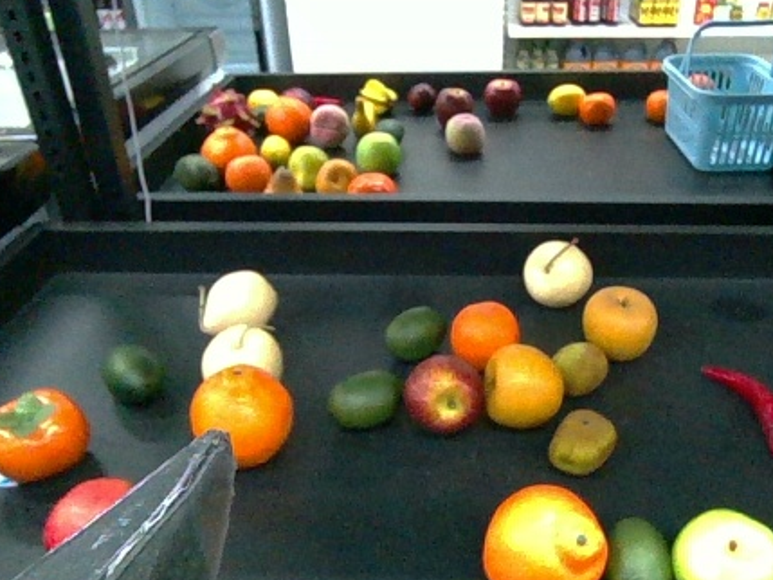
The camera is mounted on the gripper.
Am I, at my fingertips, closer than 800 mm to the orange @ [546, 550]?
yes
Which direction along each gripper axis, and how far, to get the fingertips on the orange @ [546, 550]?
52 mm right, 344 mm down and 279 mm forward
